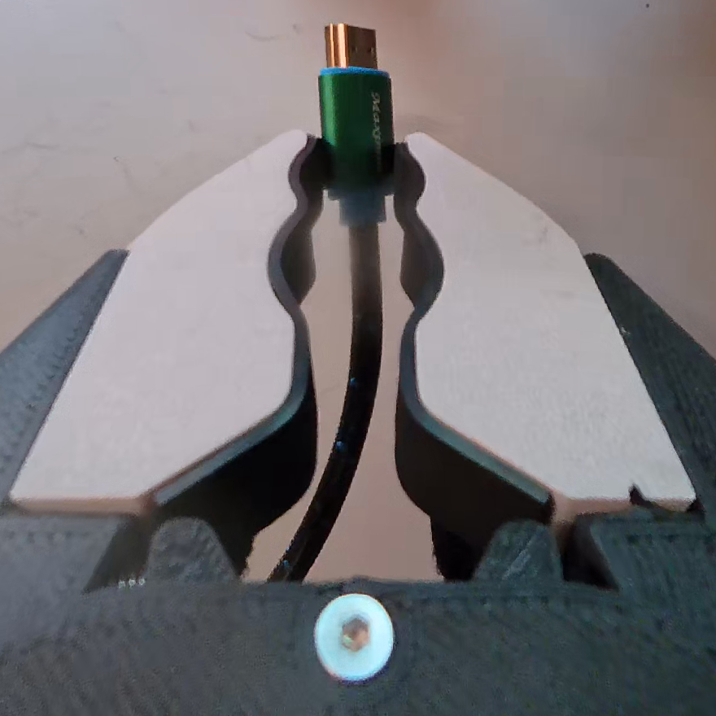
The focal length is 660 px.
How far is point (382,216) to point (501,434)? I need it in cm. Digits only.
7.3
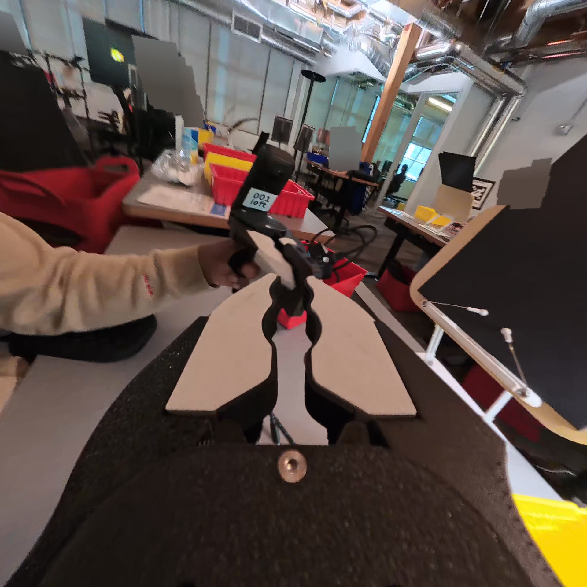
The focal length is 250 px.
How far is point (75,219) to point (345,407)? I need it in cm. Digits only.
95.6
